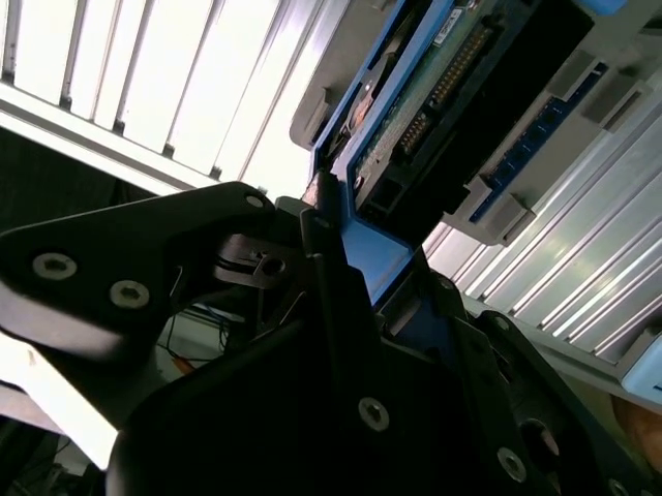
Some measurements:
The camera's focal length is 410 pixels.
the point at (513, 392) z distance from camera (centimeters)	10.6
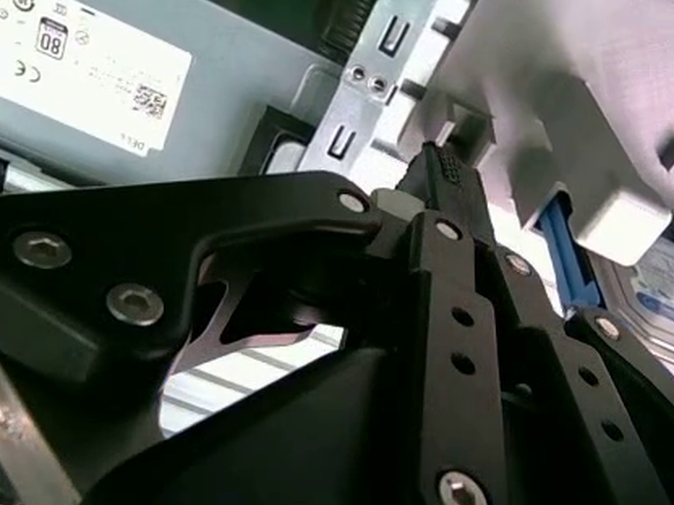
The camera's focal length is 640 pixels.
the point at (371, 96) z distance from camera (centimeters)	19.2
